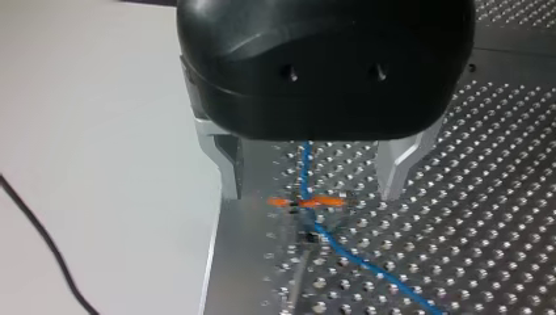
Prompt: How far off is the point at x=20, y=235 from whoever took this picture? (in centimetres)
Response: About 35.1 cm

Prompt: Find the depth of the point at x=196, y=227. (in centimetres)
Response: About 36.3 cm

Prompt: For the point at x=512, y=120 and the point at x=47, y=223, which is farther from the camera?
Response: The point at x=512, y=120

Prompt: how far away is the point at x=392, y=230 from the camera in this shot
(in centimetres)
Response: About 36.5 cm

Prompt: Say the depth of the point at x=158, y=58. (in centimetres)
Response: About 51.4 cm

Prompt: Please tell me the depth of the point at x=4, y=167 as seen from the camera. (in centimetres)
Response: About 39.3 cm

Prompt: Estimate the true distance between the point at x=20, y=235 and the point at x=158, y=58. (in centimetres)
Response: About 26.8 cm

